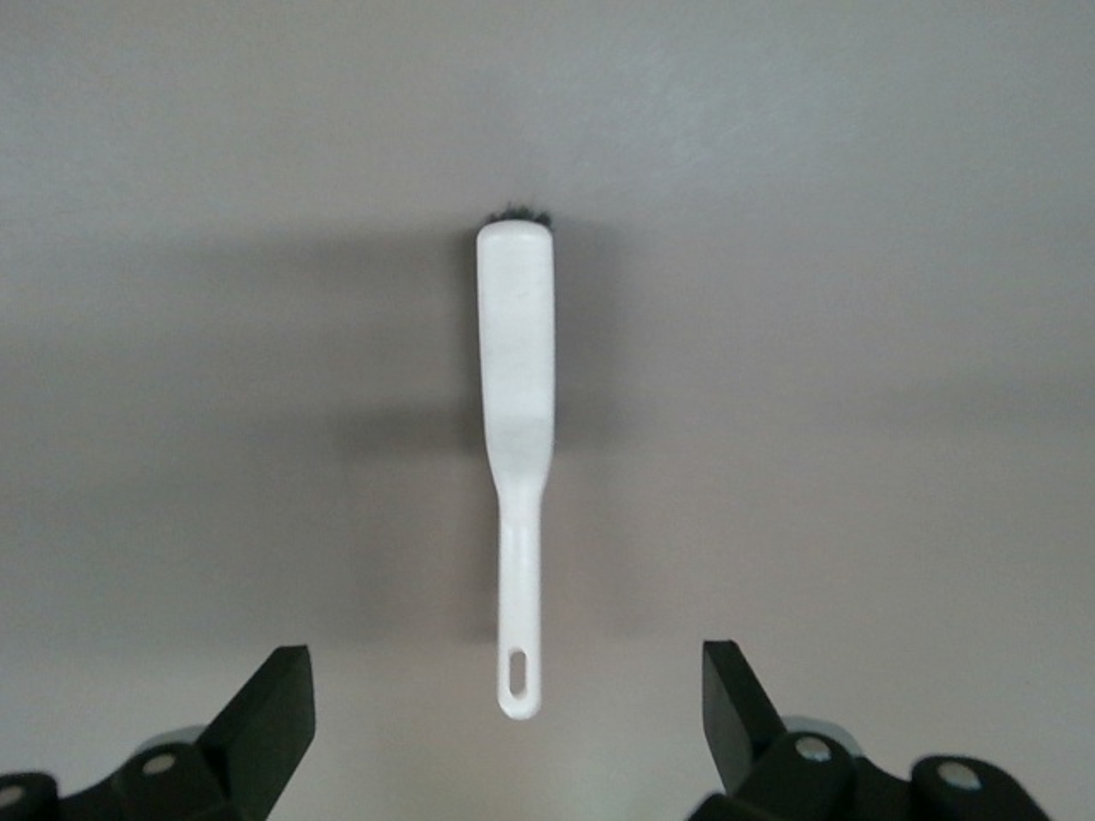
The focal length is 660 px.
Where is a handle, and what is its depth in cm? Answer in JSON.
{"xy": [519, 539], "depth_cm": 37.6}
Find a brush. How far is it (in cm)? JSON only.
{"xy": [515, 257], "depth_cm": 32.5}
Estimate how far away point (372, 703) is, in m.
0.484
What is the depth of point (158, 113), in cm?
35.0
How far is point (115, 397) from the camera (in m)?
0.406
